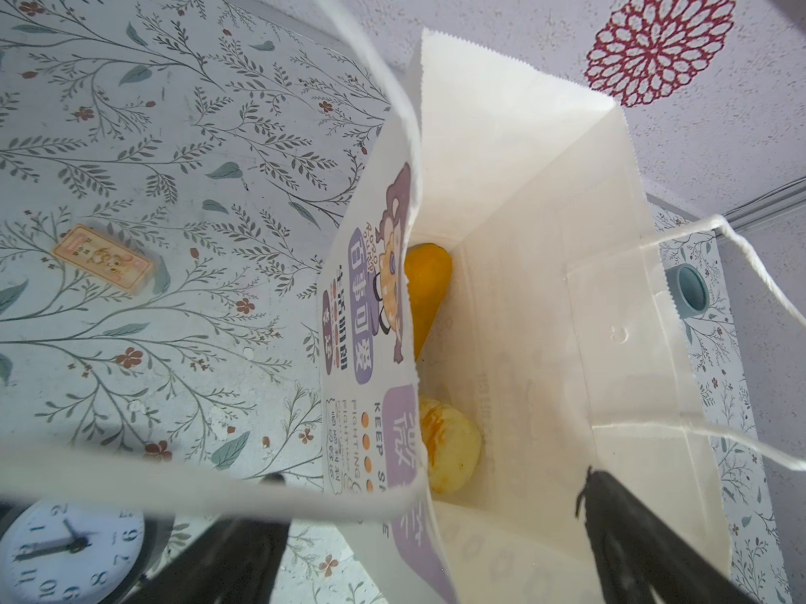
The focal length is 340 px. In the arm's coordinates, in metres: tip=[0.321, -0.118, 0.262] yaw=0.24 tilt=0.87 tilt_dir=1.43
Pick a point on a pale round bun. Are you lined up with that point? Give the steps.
Pale round bun: at (453, 454)
Spot straight below the gripper: (418, 485)
Gap right in the image ≈ 0.074 m
Gap up in the image ≈ -0.004 m
Image right, in the arm's axes = (cos(yaw), sin(yaw)) = (cos(0.24), sin(0.24)) = (0.971, 0.238)
Image up, in the arm's axes = (-sin(yaw), cos(yaw)) = (-0.238, 0.971)
Move = gap right × image right + gap up × image up = 0.074 × (0.971, 0.238) + (-0.004) × (-0.238, 0.971) = (0.073, 0.014) m
Target = tip + move = (0.321, -0.118) + (0.073, 0.014) = (0.394, -0.104) m
Distance to move = √(0.073² + 0.014²) = 0.074 m
Lined up (within 0.02 m)? 0.074 ≥ 0.02, so no
